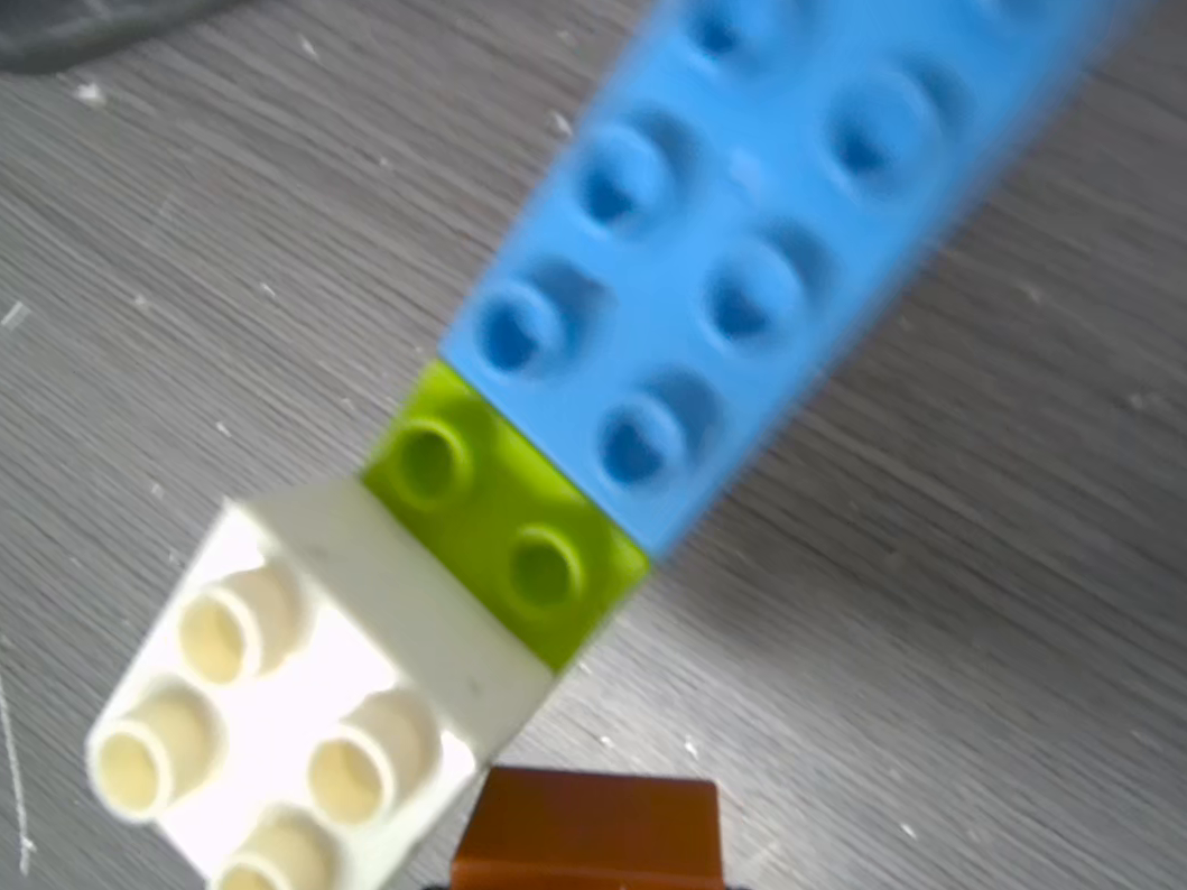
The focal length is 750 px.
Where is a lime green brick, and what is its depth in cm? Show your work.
Pixel: (498, 513)
Endpoints: (397, 418), (605, 618)
Size in the image = √((605 − 397)² + (618 − 418)²) = 289 px
Real size ≈ 3.3 cm
Distance from the camera = focal length × real size / size in the image = 750 × 3.3 / 289 = 8.6 cm
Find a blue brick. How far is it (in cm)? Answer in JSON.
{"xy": [893, 0], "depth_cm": 7.4}
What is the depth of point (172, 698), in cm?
8.5
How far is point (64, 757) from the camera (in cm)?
20.9
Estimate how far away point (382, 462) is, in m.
0.091
